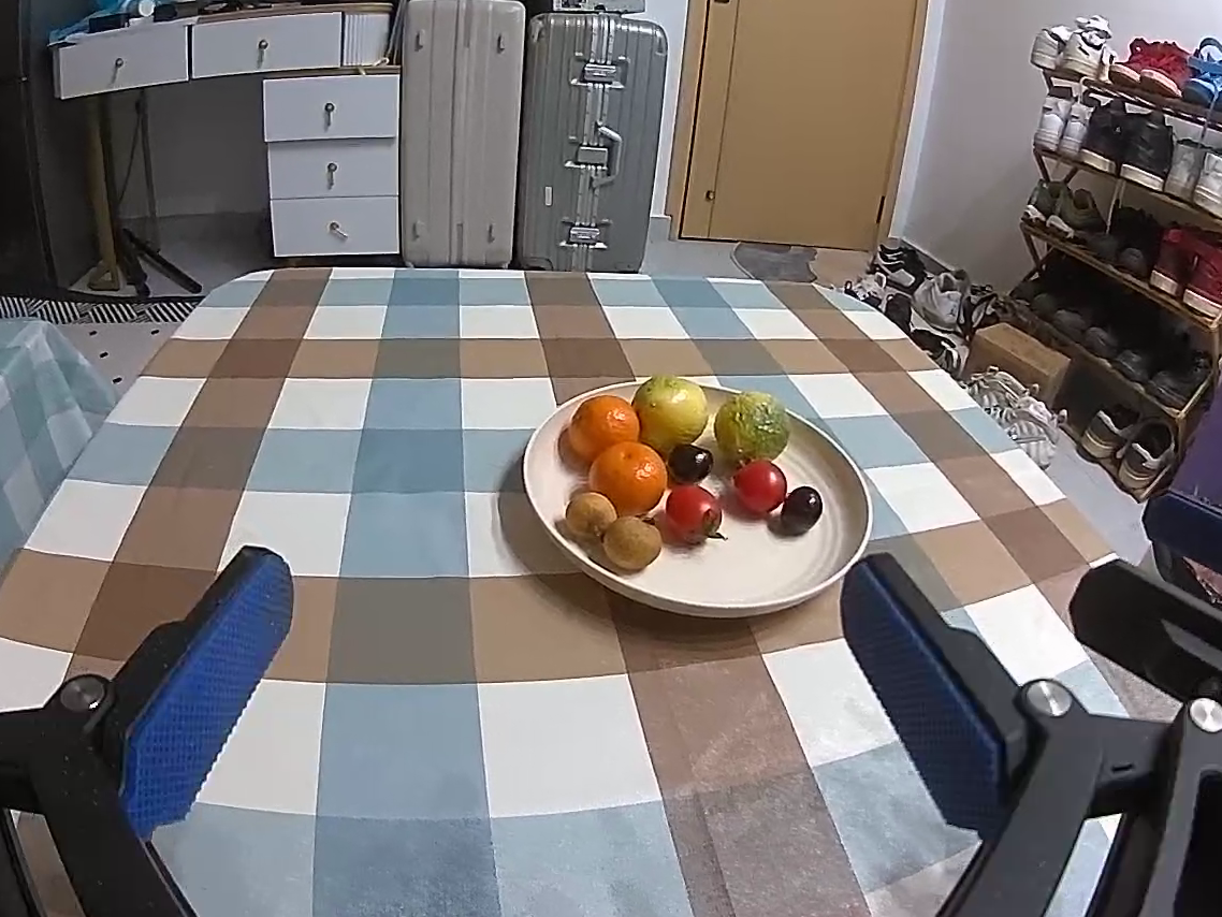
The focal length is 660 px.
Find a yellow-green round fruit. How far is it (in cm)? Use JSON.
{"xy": [668, 403], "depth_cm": 38.7}
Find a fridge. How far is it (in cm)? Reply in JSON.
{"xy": [12, 161], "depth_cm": 144.5}
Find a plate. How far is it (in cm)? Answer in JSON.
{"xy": [745, 572], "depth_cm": 31.4}
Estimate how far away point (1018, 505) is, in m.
0.39
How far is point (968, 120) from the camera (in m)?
2.33
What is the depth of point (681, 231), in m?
2.73
